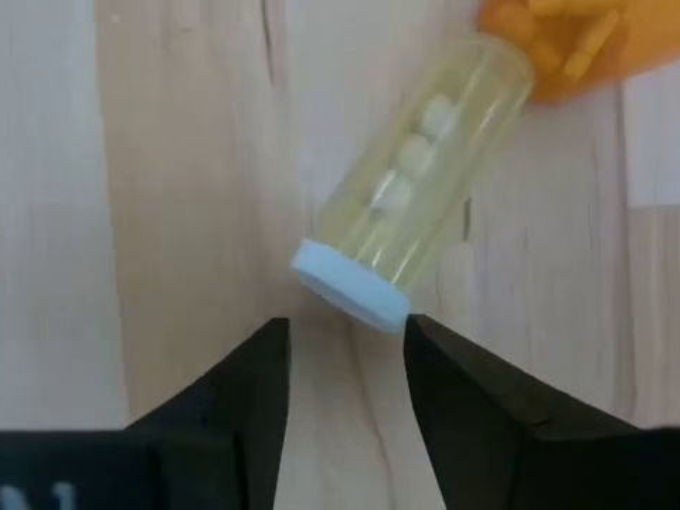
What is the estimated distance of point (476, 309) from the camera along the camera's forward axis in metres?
0.120

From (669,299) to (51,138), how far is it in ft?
0.530

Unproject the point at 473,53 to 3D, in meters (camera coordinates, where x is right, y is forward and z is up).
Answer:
(0.032, 0.113, 0.048)

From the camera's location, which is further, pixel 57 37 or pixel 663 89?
pixel 663 89

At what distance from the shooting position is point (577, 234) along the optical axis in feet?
0.409

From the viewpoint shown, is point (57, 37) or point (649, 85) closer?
point (57, 37)

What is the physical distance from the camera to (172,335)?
0.105m

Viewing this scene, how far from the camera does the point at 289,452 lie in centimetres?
11.1

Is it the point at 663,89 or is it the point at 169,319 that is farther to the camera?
the point at 663,89

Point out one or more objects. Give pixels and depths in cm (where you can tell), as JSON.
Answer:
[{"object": "orange bottle", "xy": [582, 34]}, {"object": "yellow-green vial", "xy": [414, 179], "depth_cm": 11.0}]

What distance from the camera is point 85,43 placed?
101 millimetres

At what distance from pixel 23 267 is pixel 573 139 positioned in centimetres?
13.9

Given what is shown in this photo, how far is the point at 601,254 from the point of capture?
0.126 meters

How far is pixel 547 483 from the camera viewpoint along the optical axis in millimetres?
55

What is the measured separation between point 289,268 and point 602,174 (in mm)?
86

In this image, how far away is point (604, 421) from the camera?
0.064 m

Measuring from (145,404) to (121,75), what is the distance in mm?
77

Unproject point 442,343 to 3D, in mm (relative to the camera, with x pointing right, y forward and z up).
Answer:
(19, 90, -17)
